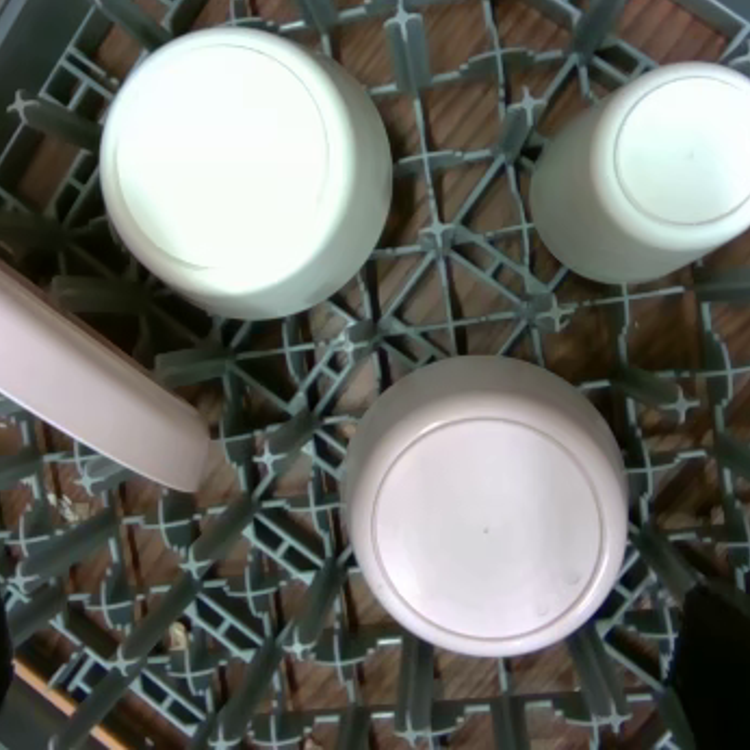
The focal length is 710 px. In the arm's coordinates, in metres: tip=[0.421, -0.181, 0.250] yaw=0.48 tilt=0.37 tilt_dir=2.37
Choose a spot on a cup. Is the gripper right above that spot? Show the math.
Cup: pixel (662, 167)
Going straight down, the gripper lands at: (398, 418)
Gap right in the image: about 0.081 m
Gap up in the image: about 0.084 m
Image right, in the arm's axes = (cos(yaw), sin(yaw)) = (cos(0.48), sin(0.48)) = (0.887, 0.462)
Image up, in the arm's axes = (-sin(yaw), cos(yaw)) = (-0.462, 0.887)
Move = gap right * image right + gap up * image up = 0.081 * (0.887, 0.462) + 0.084 * (-0.462, 0.887) = (0.033, 0.112) m
New position = tip + move = (0.421, -0.181) + (0.033, 0.112) = (0.454, -0.069) m
Length of the move = sqrt(0.033^2 + 0.112^2) = 0.117 m
Lined up (within 0.02 m)? 0.117 >= 0.02, so no
